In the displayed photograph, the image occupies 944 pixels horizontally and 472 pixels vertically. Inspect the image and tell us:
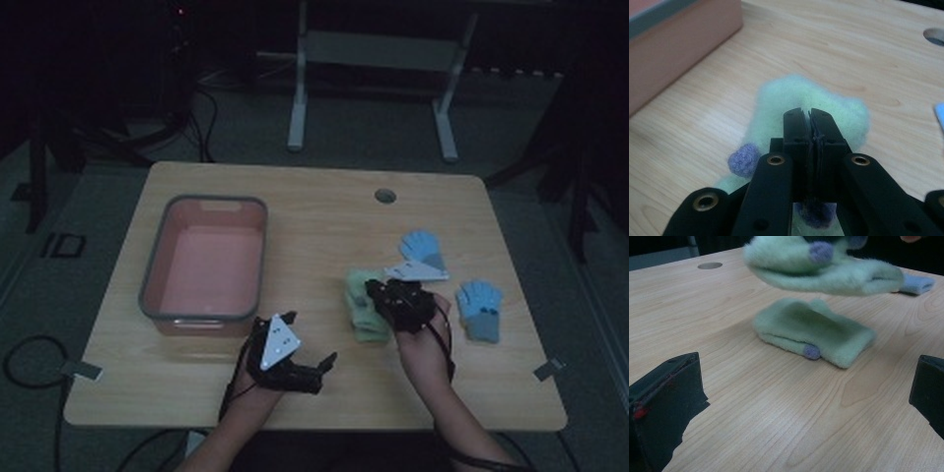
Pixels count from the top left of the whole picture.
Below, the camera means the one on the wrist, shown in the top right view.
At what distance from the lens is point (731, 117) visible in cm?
23.0

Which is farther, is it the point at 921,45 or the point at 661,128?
the point at 921,45

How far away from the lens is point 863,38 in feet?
1.04

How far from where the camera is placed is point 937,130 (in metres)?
0.22

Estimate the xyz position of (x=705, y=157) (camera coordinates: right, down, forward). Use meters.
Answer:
(-0.077, 0.038, 0.202)

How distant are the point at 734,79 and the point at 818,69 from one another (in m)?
0.11

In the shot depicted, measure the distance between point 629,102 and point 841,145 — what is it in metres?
0.23

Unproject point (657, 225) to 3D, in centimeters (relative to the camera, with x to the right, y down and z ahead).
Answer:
(-10.3, 8.6, 16.7)

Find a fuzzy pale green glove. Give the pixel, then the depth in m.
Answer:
[782, 97], 0.104 m

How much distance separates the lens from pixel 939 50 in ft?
1.00

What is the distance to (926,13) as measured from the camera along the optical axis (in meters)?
0.36

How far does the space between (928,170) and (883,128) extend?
0.06 metres

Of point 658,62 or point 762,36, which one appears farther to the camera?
point 762,36

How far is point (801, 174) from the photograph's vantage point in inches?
3.07

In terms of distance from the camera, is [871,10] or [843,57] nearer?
[843,57]

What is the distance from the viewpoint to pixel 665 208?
17.5 centimetres

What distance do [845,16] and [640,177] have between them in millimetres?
361

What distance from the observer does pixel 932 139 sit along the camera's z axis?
0.22 meters
